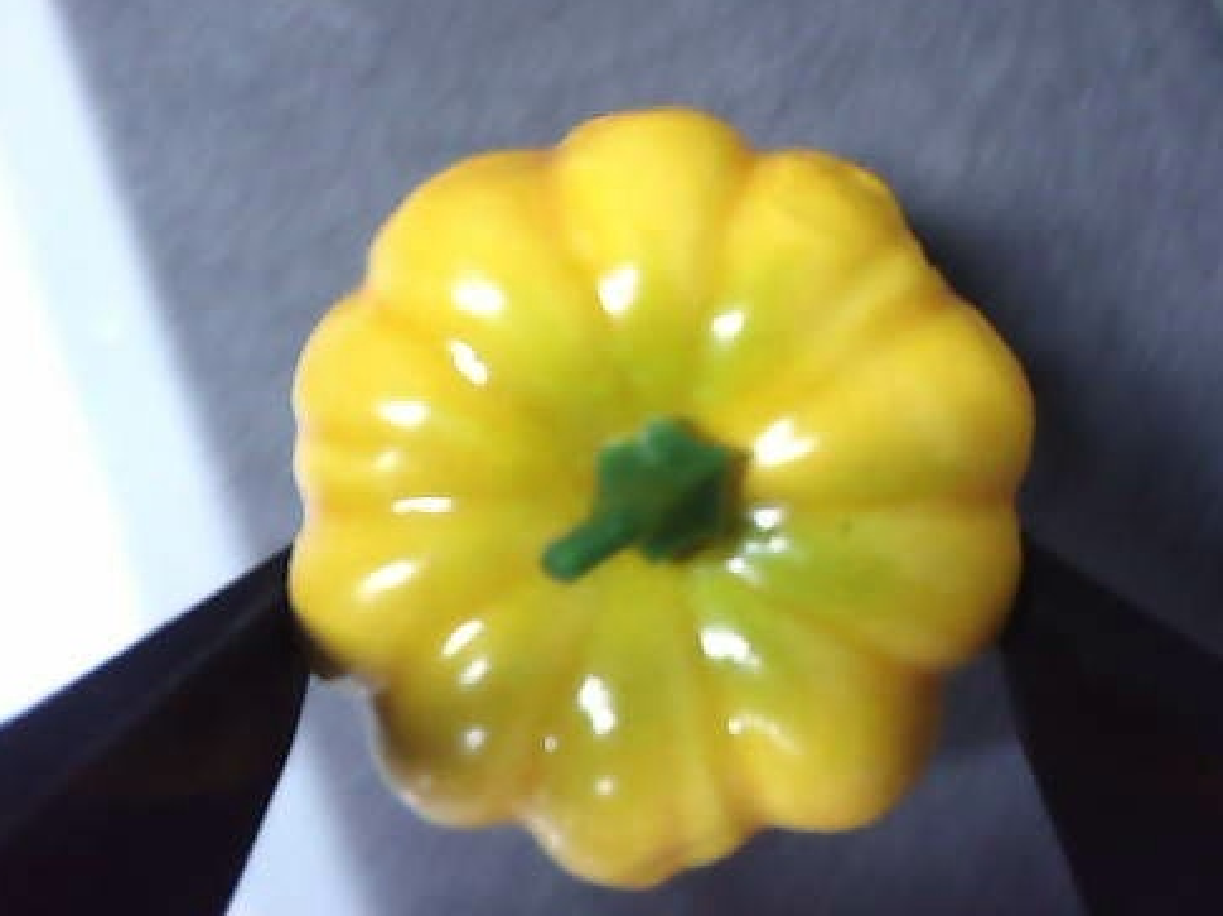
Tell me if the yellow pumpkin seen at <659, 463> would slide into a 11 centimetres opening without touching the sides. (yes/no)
Yes
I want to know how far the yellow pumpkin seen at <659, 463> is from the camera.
3.7 inches
